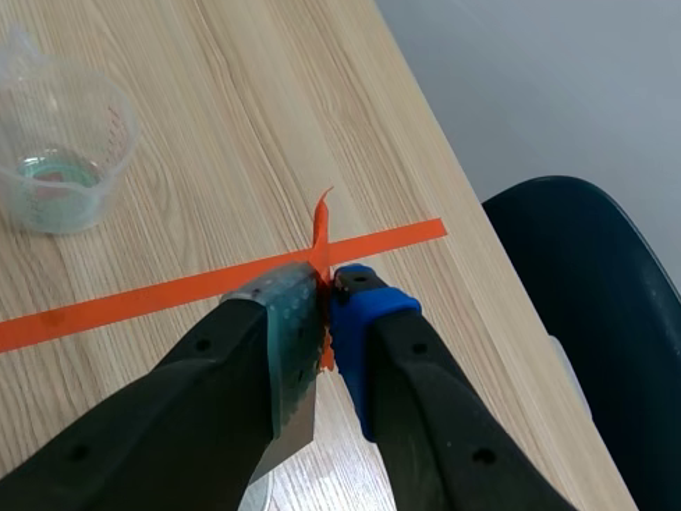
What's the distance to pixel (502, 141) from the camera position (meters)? The depth is 1.154 m.
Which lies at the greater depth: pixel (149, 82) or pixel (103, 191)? Pixel (149, 82) is the farther one.
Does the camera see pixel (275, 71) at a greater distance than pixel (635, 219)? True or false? false
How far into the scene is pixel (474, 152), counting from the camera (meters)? Roughly 1.199 m from the viewpoint.
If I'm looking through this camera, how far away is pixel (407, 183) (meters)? Depth: 0.545 m.
